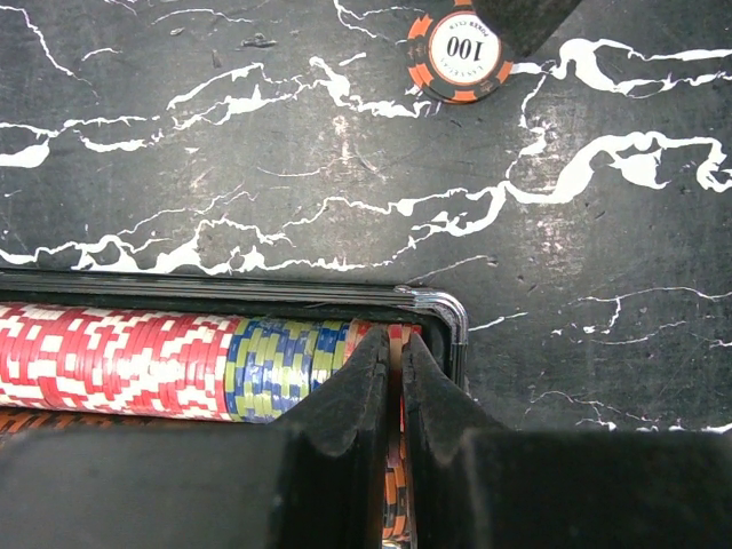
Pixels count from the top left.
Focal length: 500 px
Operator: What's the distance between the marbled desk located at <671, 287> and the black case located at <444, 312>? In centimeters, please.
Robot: 10.3
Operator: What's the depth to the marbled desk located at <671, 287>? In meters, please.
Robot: 0.196
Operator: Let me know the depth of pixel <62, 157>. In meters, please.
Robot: 0.222
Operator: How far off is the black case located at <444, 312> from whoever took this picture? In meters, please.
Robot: 0.174
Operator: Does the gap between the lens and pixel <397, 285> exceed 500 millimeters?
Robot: No
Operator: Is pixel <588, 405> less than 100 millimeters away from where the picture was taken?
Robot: No
